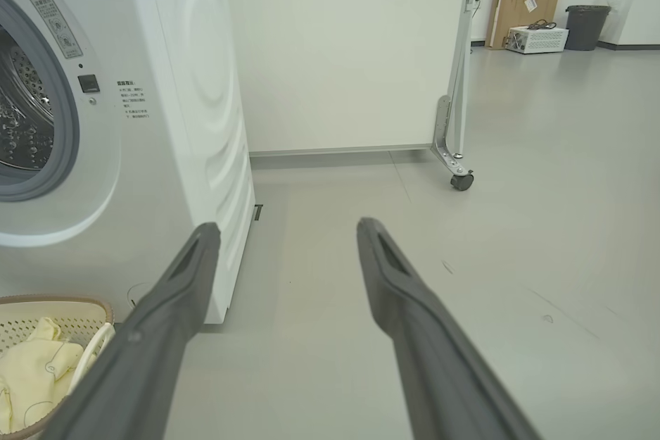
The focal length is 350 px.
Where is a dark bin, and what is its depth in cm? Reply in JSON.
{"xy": [585, 24], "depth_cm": 249.4}
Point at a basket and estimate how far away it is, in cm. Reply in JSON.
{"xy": [16, 305], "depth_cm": 57.5}
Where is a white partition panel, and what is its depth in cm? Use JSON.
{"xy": [347, 38], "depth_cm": 97.9}
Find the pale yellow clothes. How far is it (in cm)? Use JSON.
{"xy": [24, 377], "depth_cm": 48.7}
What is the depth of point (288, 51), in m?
0.996
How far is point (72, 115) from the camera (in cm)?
45.3
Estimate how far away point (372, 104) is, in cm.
107.5
